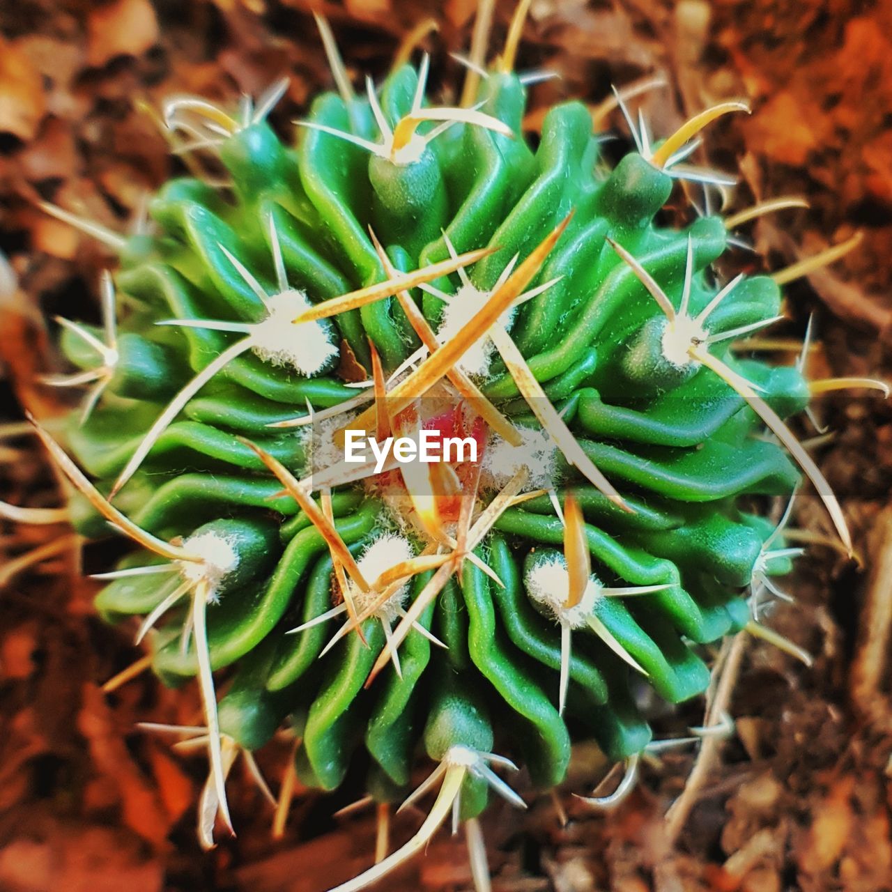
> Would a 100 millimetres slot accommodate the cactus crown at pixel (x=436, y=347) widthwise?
yes
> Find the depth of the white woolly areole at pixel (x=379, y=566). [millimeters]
100
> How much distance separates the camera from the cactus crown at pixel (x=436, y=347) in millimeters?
97
